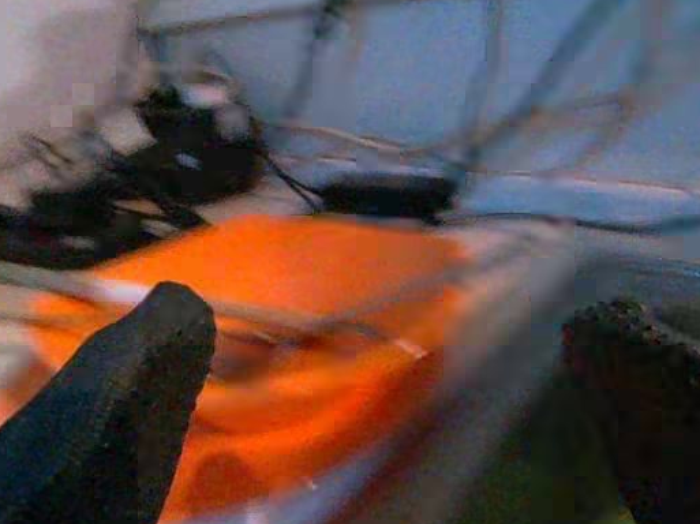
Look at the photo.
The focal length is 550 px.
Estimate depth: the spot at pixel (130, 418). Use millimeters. About 67 mm.
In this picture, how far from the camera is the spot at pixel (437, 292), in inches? About 9.2 in.
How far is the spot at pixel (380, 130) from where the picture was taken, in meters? About 0.557 m.
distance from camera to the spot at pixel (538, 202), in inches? About 18.7 in.
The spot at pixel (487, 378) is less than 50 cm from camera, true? Yes.
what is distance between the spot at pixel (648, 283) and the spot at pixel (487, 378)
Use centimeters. About 16.1 cm.
